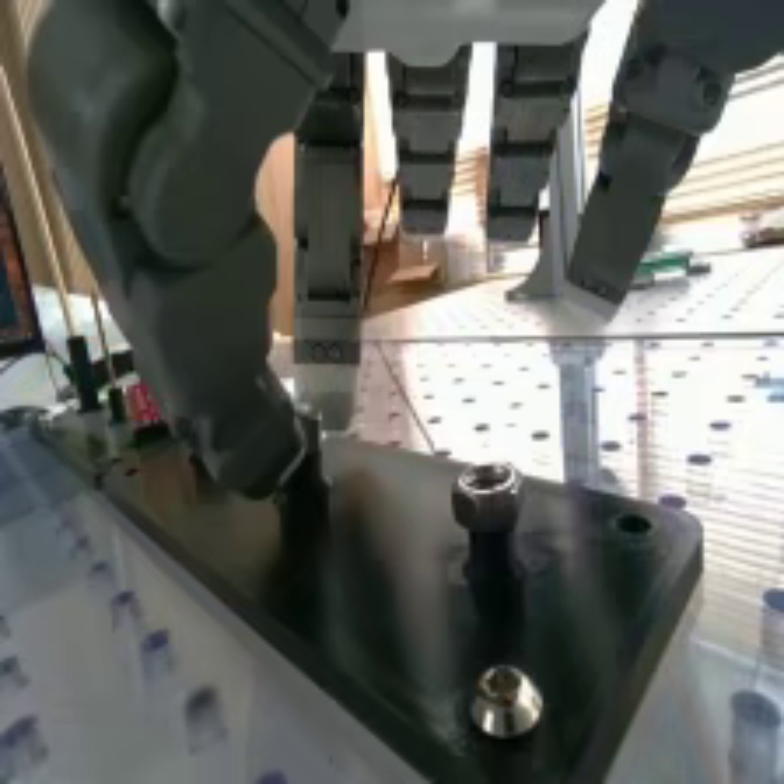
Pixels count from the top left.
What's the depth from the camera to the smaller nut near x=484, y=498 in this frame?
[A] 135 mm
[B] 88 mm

B

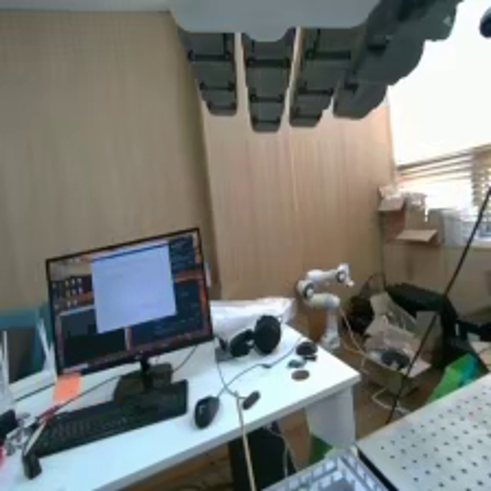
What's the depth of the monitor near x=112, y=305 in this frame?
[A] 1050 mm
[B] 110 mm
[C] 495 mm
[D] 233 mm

A

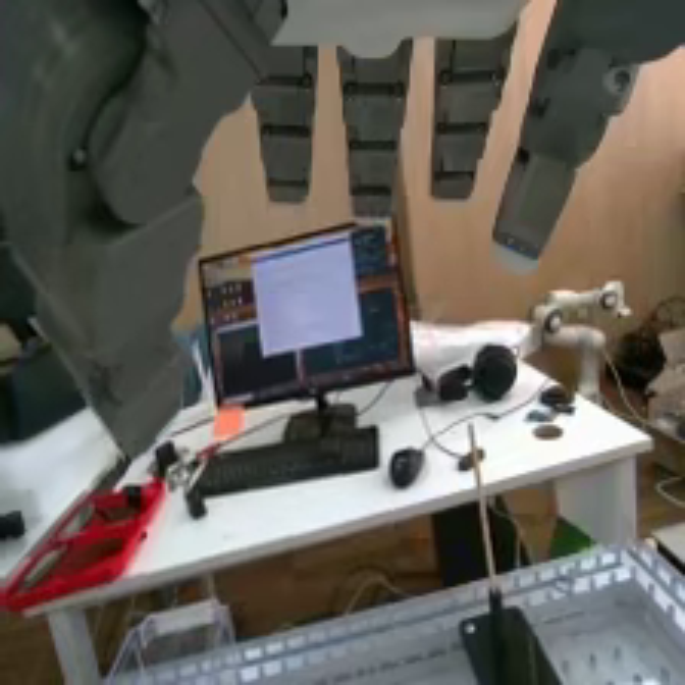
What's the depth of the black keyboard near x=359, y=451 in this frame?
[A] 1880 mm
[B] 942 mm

B

